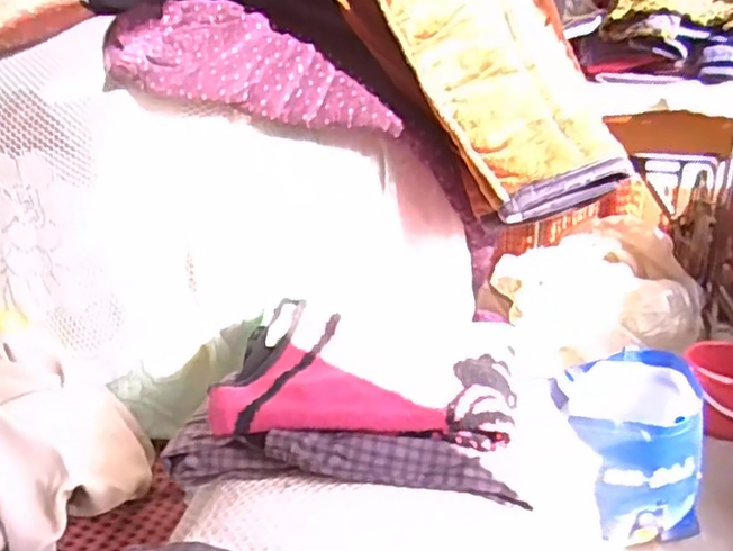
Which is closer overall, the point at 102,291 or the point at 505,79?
the point at 505,79

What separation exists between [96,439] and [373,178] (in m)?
0.425

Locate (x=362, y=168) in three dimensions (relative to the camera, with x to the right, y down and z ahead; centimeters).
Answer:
(-0.4, -11.9, 80.8)

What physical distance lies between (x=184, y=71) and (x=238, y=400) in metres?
0.383

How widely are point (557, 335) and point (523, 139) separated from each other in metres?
1.567

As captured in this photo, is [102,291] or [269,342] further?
[102,291]

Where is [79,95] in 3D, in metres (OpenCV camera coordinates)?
(-0.334, -0.210, 0.843)

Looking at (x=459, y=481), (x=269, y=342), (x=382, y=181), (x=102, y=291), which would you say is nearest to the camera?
(x=459, y=481)

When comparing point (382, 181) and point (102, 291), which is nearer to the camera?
point (382, 181)

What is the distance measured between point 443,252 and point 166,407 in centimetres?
38.6

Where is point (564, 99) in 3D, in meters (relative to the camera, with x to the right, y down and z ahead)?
(0.193, -0.171, 0.712)

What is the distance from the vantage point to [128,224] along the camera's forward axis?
2.758 feet

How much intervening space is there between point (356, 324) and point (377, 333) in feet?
0.086

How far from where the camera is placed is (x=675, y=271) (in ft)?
7.351

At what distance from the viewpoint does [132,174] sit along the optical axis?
0.826 m

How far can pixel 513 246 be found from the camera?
112.29 inches

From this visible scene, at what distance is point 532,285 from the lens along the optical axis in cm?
229.1

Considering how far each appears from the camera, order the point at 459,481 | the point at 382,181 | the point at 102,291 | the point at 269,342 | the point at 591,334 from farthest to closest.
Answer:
1. the point at 591,334
2. the point at 102,291
3. the point at 382,181
4. the point at 269,342
5. the point at 459,481

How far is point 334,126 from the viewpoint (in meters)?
0.771

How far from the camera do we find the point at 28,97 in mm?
858

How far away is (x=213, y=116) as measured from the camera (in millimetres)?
810

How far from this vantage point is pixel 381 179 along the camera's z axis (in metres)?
0.803

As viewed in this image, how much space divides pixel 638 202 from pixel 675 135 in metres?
0.446
